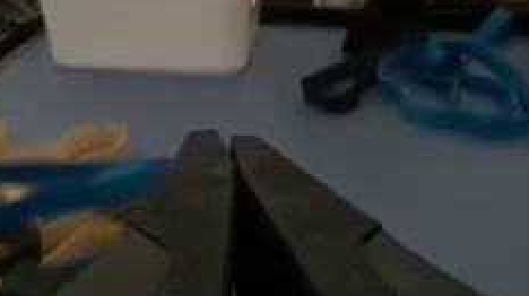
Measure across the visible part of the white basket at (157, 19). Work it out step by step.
Real span ≈ 18.9 cm
Edges: (43, 8), (258, 11)
Span in pixels = sqrt((258 - 43)^2 + (11 - 8)^2) = 215 px
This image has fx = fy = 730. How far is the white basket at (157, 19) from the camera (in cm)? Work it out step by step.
Distance = focal length * real span / span in pixels = 730 * 18.9 / 215 = 64.2 cm
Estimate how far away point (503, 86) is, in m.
0.552
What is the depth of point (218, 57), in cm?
63.0
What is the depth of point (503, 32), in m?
0.669
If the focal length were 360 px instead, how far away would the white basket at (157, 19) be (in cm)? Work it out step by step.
Distance = focal length * real span / span in pixels = 360 * 18.9 / 215 = 31.6 cm
